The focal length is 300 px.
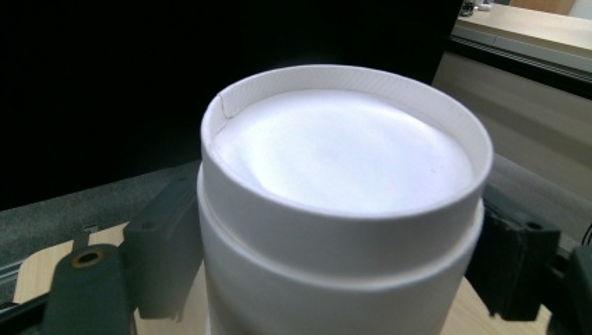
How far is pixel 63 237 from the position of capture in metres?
1.370

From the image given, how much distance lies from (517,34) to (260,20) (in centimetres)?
99.2

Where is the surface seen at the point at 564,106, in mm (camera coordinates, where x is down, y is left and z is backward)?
(-227, -1013, -1133)

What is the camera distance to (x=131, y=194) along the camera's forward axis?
1.607m

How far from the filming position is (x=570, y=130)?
113.7cm

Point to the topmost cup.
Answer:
(335, 203)

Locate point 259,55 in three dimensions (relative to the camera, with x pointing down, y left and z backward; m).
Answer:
(-0.401, 0.131, -1.085)

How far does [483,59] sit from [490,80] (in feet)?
1.452

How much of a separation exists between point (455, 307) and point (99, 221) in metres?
1.578

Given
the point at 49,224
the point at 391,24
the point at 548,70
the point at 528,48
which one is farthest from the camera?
the point at 49,224

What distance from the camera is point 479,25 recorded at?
1279mm

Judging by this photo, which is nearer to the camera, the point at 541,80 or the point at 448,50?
the point at 541,80

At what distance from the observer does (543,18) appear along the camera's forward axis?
1.394 m

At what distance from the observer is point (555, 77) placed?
0.810 meters

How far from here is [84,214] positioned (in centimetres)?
149.1

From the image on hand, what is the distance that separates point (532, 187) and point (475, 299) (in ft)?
4.720

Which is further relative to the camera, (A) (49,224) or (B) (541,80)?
(A) (49,224)

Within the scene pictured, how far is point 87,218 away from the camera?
4.826 feet
